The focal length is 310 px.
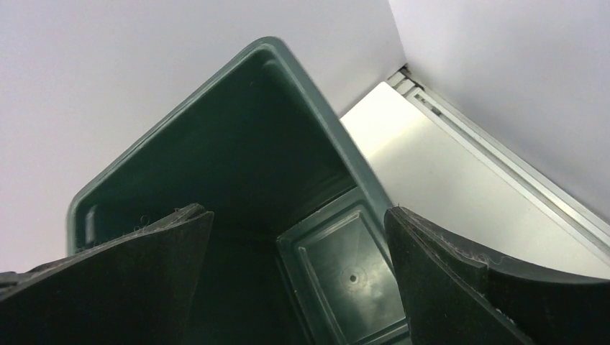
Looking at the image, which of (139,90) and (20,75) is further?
(139,90)

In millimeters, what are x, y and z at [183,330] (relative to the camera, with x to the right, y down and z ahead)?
(-46, 61, 119)

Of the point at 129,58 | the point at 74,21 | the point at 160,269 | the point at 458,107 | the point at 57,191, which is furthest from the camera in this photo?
the point at 458,107

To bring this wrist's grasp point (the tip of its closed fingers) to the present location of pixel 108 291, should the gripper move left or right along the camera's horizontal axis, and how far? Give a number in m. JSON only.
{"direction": "left", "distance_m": 0.042}

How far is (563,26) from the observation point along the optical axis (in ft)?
0.889

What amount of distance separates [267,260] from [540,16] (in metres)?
0.460

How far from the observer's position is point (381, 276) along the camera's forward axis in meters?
0.477

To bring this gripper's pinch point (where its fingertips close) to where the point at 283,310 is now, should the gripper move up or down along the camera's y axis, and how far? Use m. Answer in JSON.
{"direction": "down", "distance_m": 0.189}

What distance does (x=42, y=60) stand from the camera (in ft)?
1.072

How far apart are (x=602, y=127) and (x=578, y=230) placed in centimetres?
16.5

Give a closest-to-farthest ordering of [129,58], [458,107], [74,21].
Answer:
[74,21] < [129,58] < [458,107]

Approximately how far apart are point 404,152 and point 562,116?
9.31 inches

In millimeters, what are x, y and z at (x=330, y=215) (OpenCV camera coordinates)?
(49, 77, 547)

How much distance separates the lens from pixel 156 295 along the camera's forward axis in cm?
9.6

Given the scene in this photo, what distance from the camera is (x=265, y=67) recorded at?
0.273 m

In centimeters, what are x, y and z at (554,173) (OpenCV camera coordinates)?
(36.3, 0.2, 44.4)

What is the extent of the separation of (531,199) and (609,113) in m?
0.179

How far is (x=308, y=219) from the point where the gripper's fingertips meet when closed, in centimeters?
41.4

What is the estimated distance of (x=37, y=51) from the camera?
31.9 cm

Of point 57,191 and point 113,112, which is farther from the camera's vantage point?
point 57,191

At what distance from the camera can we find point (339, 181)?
1.660ft

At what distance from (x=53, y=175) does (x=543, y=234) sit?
2.203 feet

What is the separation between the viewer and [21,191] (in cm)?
41.4

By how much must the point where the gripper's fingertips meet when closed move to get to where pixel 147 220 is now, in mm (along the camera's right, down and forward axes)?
(-175, 37, 206)

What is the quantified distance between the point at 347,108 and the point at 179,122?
407 mm

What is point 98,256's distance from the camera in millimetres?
81
